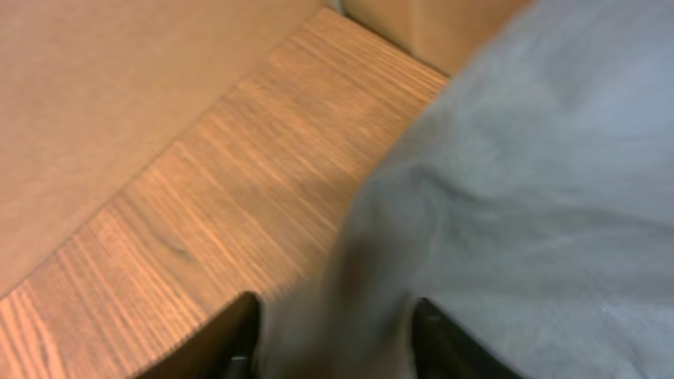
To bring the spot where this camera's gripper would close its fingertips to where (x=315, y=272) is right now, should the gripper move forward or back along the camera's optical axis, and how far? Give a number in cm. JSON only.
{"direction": "forward", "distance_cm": 15.8}

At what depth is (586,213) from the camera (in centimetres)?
23.6

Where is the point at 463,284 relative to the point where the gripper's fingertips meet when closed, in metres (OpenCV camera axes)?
(0.086, 0.031, 0.137)

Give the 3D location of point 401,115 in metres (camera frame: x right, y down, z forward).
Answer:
(0.053, -0.063, 0.285)

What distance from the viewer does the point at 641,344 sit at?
203 mm

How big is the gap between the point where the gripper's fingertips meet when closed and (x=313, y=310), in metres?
0.161

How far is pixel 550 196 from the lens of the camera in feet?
0.803

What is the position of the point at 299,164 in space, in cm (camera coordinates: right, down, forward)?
(-3.3, -2.2, 28.8)

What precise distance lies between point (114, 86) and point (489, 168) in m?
0.286

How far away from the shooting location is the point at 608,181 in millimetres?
237

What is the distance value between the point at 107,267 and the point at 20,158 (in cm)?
10.5

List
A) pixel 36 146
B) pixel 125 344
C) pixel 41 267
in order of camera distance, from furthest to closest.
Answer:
pixel 41 267, pixel 125 344, pixel 36 146

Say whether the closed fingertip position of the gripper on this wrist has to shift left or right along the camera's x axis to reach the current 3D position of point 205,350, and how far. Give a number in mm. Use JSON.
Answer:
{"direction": "left", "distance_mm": 23}

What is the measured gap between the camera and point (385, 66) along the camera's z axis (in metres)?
0.308

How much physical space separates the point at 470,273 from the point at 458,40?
0.544 ft

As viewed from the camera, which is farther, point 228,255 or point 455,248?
point 228,255

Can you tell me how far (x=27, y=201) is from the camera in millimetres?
259

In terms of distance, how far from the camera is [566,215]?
0.782 ft

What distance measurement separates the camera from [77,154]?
0.263m

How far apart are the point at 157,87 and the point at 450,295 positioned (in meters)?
0.275

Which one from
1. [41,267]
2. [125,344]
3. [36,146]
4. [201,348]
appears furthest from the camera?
[41,267]

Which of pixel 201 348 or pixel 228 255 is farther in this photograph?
pixel 228 255

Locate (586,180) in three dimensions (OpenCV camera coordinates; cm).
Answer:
(17.6, -0.7, 24.1)

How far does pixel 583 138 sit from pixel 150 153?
1.162ft

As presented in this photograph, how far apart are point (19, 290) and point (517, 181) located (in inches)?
16.71

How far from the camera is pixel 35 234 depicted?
0.279m

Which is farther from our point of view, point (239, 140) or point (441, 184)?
point (239, 140)
